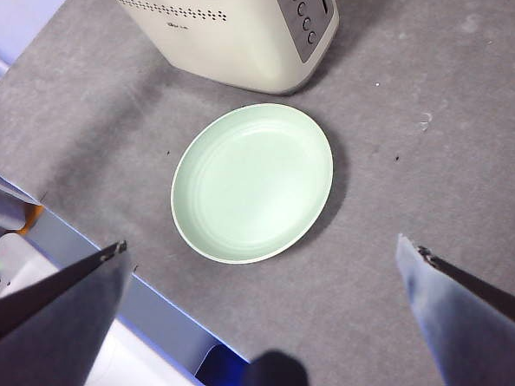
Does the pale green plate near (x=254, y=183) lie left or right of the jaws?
Hmm, left.
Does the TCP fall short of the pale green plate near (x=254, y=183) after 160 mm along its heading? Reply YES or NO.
YES
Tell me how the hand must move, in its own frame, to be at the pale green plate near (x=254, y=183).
Shift 15 mm to the left, 102 mm down and 312 mm forward.
